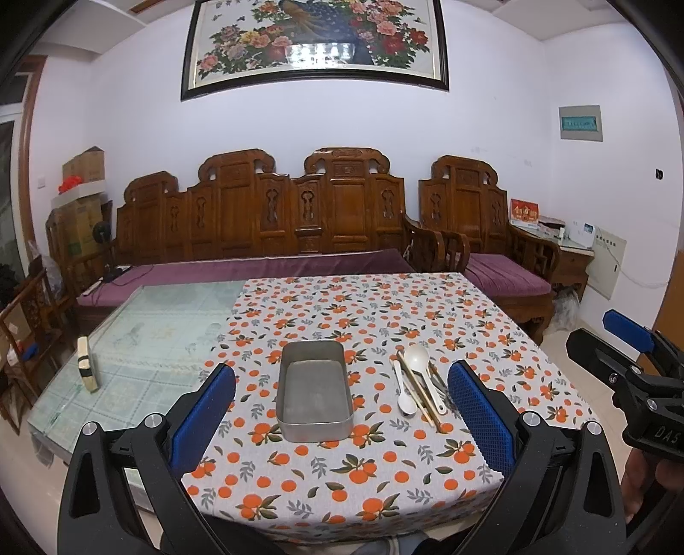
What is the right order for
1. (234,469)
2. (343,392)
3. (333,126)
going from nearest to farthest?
1. (234,469)
2. (343,392)
3. (333,126)

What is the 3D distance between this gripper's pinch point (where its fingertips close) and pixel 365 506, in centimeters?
29.3

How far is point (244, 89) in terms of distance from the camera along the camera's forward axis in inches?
48.12

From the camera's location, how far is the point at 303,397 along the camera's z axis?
1.489ft

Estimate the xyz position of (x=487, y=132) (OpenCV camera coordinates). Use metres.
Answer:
(1.022, -1.108, 1.392)

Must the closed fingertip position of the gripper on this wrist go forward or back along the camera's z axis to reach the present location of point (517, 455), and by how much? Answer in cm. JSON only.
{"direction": "back", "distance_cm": 7.6}

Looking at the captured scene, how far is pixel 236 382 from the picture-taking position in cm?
48.4

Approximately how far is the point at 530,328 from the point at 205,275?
6.157 feet

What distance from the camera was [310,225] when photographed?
60.21 inches

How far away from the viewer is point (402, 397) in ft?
1.47

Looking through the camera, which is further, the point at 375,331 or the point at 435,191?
the point at 435,191

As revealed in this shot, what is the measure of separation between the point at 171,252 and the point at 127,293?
20.00 inches

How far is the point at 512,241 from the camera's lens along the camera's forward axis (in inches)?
59.58

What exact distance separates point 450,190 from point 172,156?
189.3cm

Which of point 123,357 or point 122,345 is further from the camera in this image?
point 122,345

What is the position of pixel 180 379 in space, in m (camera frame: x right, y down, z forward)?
(-0.355, 0.196, 0.477)

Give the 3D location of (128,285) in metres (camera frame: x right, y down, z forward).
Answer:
(-1.242, -0.031, 1.167)

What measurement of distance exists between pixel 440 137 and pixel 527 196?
0.82 m

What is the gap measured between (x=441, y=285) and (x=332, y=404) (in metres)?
0.63

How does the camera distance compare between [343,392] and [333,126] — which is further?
[333,126]

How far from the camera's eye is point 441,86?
4.135ft

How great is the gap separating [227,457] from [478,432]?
0.40m

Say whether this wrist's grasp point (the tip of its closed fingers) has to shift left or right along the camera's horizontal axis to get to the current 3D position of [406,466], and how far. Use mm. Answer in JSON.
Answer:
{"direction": "right", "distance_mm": 98}

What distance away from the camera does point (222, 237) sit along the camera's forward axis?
1.51m

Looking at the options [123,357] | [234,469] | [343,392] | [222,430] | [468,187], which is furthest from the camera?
[468,187]

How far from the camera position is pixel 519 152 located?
143.3 cm

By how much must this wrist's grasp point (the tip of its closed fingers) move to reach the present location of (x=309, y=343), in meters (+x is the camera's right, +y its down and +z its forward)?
(-0.065, 0.075, 0.400)
